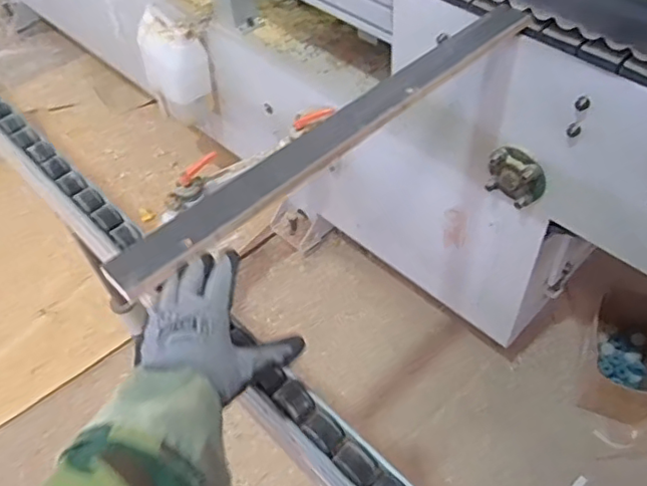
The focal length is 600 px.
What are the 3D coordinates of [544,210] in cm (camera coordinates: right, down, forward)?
(39.2, -5.8, 104.1)

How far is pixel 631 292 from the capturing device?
4.855 feet

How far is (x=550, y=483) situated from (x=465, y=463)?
194 mm

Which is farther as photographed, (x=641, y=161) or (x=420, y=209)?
(x=420, y=209)

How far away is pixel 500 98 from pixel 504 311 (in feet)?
1.79

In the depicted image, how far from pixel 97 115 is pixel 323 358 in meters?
1.31

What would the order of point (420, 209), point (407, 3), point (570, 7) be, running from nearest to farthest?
point (570, 7)
point (407, 3)
point (420, 209)

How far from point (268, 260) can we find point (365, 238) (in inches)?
13.46

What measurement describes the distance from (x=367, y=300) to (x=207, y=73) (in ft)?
2.56

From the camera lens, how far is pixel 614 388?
4.607 feet

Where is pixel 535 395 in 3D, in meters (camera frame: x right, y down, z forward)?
(0.524, 0.376, 1.452)

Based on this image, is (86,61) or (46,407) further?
(86,61)

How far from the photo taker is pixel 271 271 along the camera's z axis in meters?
1.75

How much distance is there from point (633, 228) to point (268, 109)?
3.076ft

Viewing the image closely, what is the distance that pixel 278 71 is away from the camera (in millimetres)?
1440

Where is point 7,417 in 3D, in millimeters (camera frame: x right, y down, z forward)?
(-782, 432, 1528)

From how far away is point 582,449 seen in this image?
1375mm

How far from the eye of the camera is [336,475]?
0.50 metres

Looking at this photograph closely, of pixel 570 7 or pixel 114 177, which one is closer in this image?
pixel 570 7

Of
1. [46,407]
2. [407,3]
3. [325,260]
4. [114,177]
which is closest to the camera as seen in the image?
[407,3]

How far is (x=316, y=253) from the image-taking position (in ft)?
5.91

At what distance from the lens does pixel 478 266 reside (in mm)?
1301

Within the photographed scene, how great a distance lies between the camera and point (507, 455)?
4.565 feet
